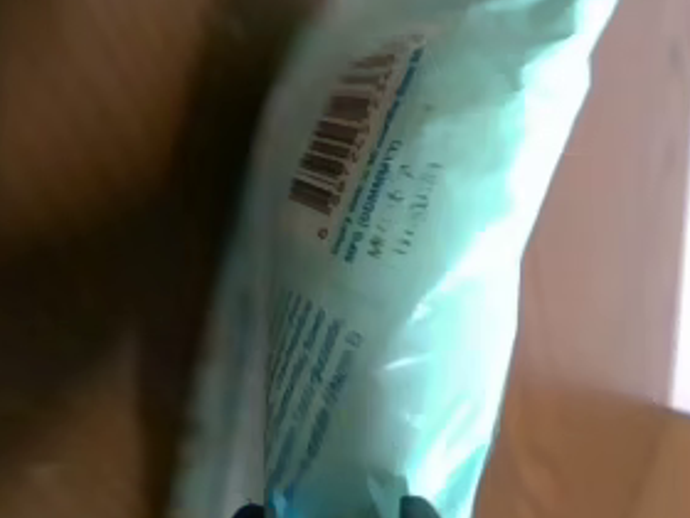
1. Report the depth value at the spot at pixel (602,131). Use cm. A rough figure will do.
approximately 37 centimeters
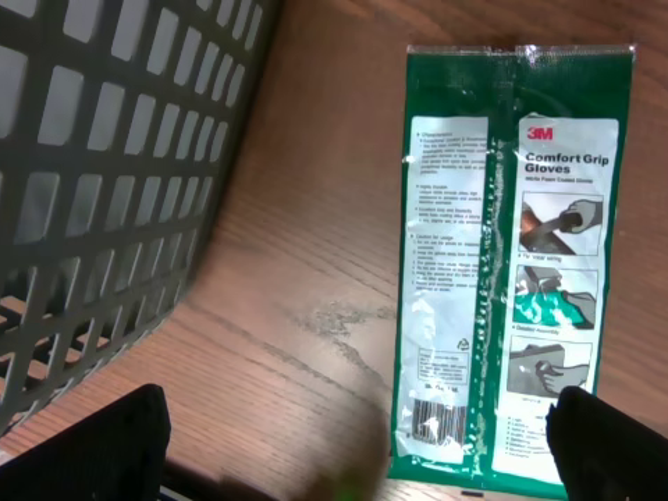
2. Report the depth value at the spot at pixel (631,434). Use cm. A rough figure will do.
approximately 7 centimeters
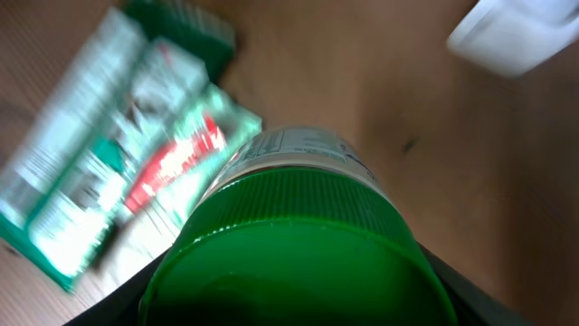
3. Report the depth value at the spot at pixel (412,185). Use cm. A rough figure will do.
approximately 31 centimeters
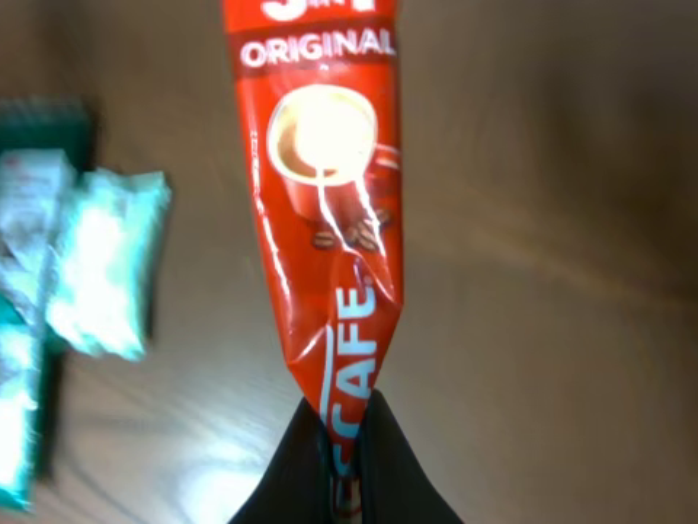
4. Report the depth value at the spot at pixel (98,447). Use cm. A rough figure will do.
approximately 35 centimeters
